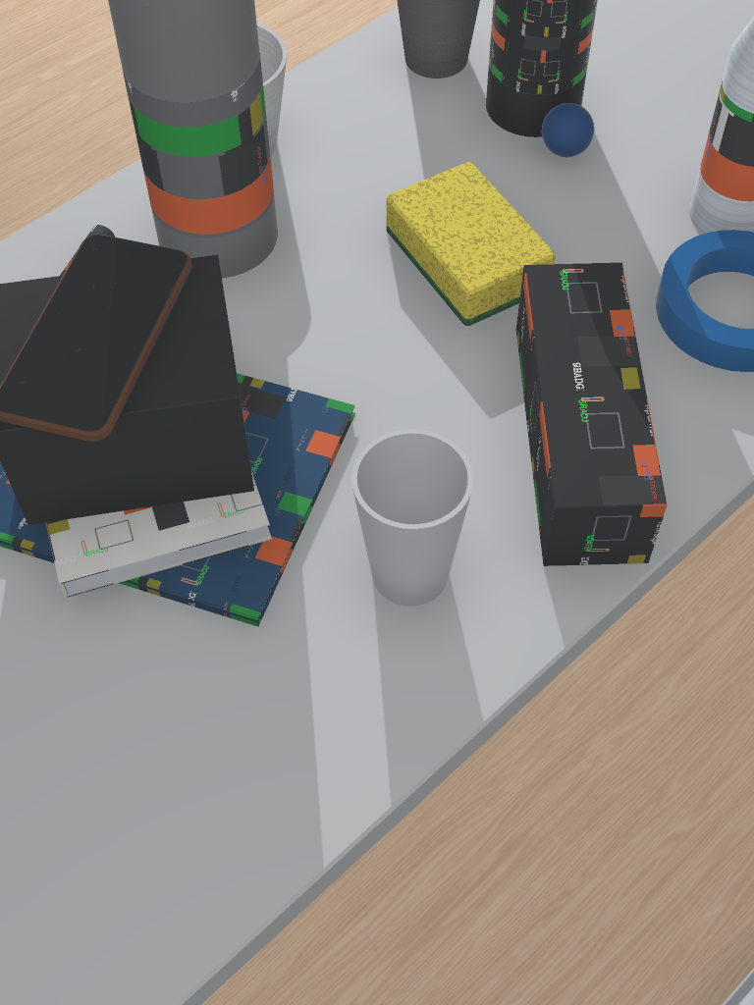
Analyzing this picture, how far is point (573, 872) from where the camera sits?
1343 millimetres

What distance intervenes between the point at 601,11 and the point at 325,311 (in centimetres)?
41.0

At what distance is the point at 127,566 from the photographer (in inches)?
29.93

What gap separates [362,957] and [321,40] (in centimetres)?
148.5

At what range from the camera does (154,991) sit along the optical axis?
0.65m

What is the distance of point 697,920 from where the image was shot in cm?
131.5

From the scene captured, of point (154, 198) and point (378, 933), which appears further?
point (378, 933)

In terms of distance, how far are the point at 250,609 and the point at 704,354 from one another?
35.5cm

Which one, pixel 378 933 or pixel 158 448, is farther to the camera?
pixel 378 933

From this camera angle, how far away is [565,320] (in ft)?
2.65

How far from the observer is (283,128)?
3.310 feet

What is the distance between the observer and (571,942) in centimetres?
130.3

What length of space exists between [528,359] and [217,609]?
0.26m

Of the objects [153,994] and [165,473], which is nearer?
[153,994]

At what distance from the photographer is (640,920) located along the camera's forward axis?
51.79 inches

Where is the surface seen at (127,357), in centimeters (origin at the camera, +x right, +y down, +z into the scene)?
(-13.9, -8.1, 71.2)

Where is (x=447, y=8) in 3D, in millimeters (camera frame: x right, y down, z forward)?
(54, -378, 977)
